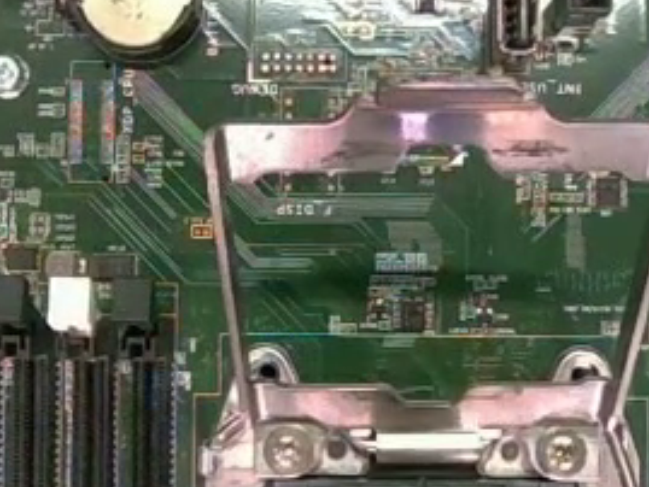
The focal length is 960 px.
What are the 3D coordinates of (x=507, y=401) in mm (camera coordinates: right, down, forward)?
(31, 27, 161)

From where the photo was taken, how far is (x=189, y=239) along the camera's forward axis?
6.77 inches

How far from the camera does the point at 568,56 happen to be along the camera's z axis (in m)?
0.170

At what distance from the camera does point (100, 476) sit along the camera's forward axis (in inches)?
6.64

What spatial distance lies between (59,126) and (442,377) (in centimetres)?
8.2

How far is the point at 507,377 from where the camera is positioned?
16.8cm

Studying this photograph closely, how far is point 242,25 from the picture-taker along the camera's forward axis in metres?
0.173

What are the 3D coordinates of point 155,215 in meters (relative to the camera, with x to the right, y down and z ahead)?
(-0.030, -0.005, 0.173)

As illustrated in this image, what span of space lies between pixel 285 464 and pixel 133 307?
3.6 centimetres

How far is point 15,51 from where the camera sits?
0.175 metres

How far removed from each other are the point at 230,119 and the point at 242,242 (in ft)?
0.072

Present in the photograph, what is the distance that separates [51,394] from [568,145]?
0.327ft

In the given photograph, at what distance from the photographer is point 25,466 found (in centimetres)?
16.9

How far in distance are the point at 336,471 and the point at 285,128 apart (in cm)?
5.8

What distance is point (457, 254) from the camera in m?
0.170

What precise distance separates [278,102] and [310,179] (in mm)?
15

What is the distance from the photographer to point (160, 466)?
0.553ft

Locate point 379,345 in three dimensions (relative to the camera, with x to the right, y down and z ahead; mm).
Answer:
(10, 18, 169)
